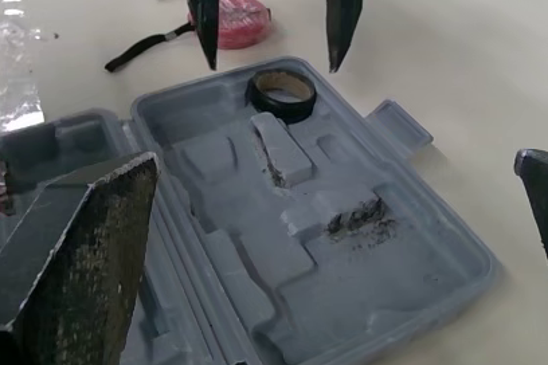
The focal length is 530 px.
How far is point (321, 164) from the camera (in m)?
0.288
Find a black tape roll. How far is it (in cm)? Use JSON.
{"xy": [267, 82], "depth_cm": 33.4}
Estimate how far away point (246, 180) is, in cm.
28.1
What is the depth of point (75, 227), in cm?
6.6
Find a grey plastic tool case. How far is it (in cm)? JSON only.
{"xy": [292, 274], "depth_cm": 23.7}
